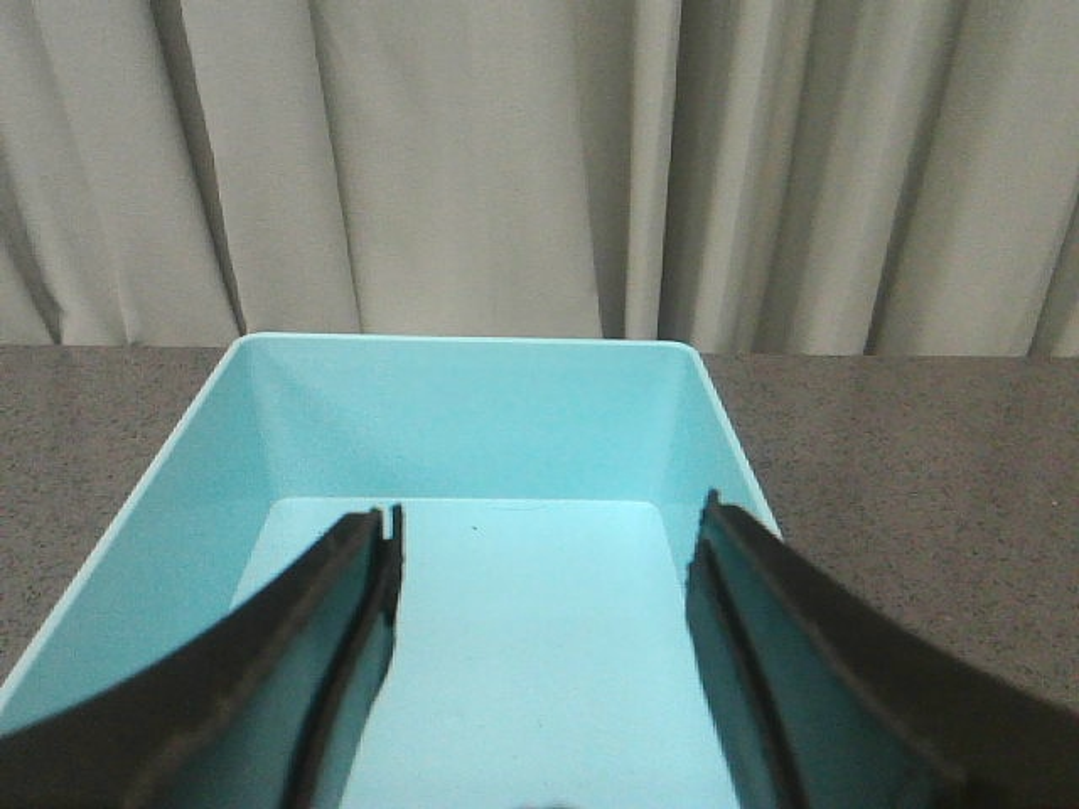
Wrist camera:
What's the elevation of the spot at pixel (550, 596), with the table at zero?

It's 0.0 centimetres up.

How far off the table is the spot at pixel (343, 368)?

Its height is 8.7 centimetres.

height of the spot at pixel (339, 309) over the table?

Its height is 3.5 centimetres.

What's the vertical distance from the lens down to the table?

The camera is at 29.4 centimetres.

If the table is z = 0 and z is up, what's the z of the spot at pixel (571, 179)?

Its height is 14.0 centimetres.

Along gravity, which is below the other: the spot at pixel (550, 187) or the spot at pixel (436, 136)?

The spot at pixel (550, 187) is lower.

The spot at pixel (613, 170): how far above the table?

Its height is 14.2 centimetres.

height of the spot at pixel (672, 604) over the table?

Its height is 0.0 centimetres.

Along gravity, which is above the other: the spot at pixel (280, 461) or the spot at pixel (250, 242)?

It's the spot at pixel (250, 242).

